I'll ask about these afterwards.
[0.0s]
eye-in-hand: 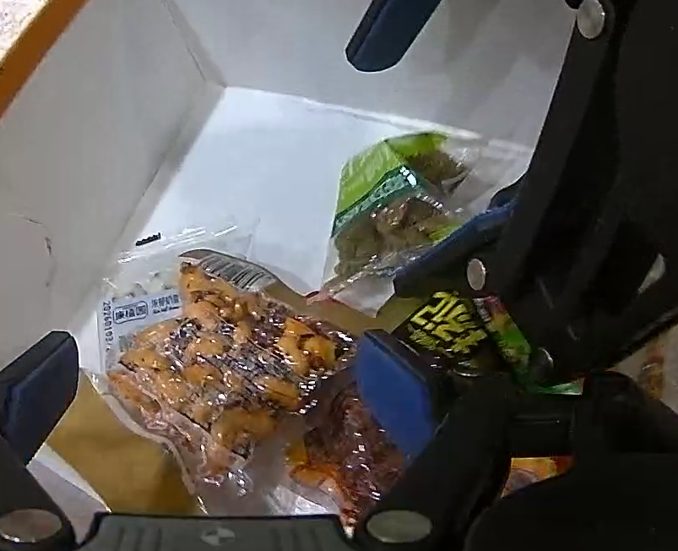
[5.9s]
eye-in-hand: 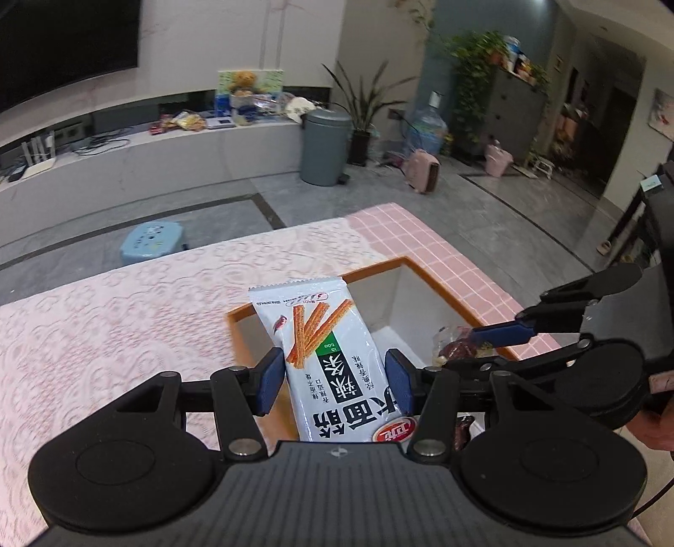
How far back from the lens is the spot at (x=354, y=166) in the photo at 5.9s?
Approximately 1935 mm.
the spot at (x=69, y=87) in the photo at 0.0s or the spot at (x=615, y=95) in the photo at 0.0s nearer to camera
The spot at (x=615, y=95) in the photo at 0.0s is in front.
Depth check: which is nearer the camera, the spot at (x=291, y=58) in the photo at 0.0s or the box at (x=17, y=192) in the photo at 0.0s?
The box at (x=17, y=192) in the photo at 0.0s is in front.
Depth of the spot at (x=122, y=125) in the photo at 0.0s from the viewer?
Around 255 mm.
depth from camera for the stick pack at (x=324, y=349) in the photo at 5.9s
The depth is 154 mm.
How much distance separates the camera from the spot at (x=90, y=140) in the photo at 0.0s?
Approximately 241 mm.
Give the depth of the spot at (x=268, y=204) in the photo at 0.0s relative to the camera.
I'd estimate 264 mm.
